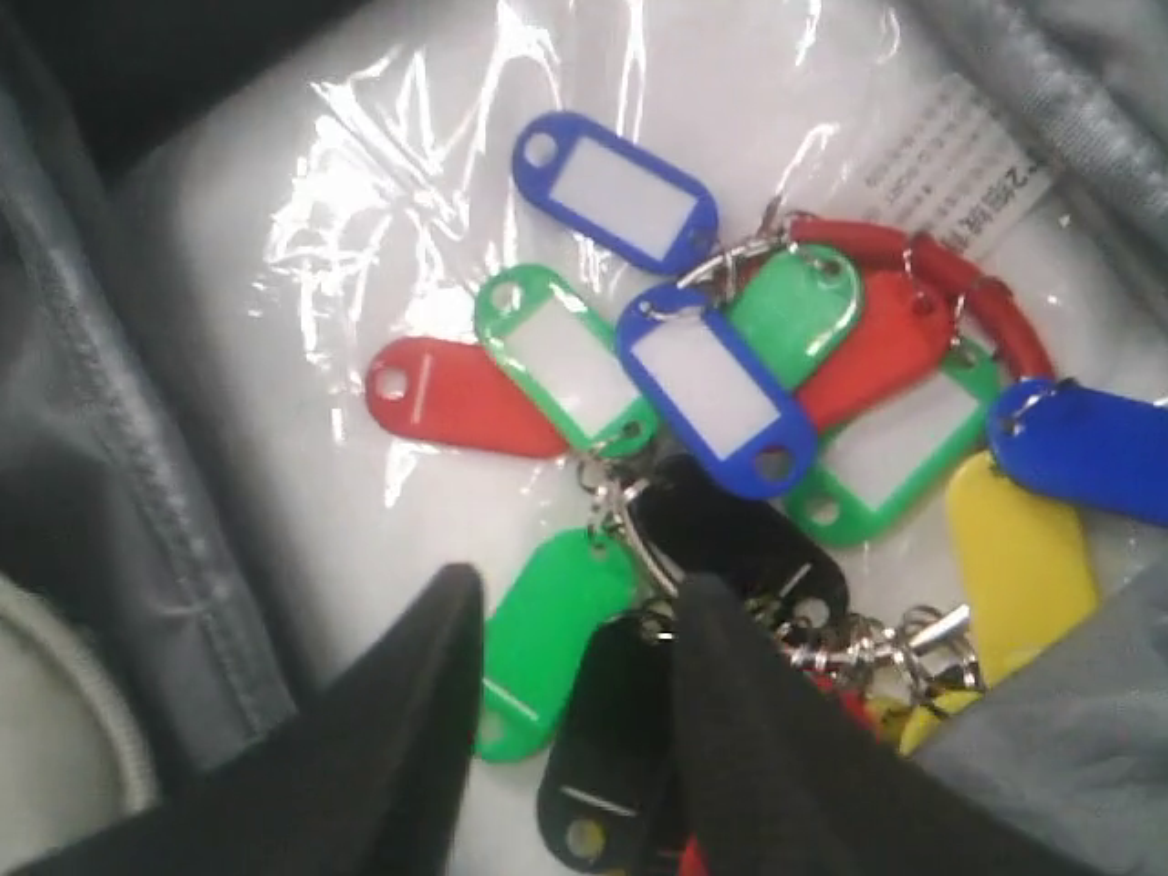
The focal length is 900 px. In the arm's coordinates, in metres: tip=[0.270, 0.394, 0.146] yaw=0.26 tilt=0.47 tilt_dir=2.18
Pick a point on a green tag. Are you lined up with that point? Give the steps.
Green tag: at (546, 639)
Spot straight below the gripper: (618, 589)
Error right in the picture ≈ -0.013 m
Error up in the picture ≈ -0.010 m
Picture right, in the arm's axes = (cos(yaw), sin(yaw)) = (cos(0.26), sin(0.26)) = (0.966, 0.257)
Picture up, in the arm's axes = (-sin(yaw), cos(yaw)) = (-0.257, 0.966)
Move = error right × picture right + error up × picture up = -0.013 × (0.966, 0.257) + (-0.010) × (-0.257, 0.966) = (-0.010, -0.013) m
Goal = tip + move = (0.270, 0.394) + (-0.010, -0.013) = (0.260, 0.381) m
Length of the move = √((-0.010)² + (-0.013)²) = 0.016 m
Lined up (within 0.02 m)? 0.016 < 0.02, so yes
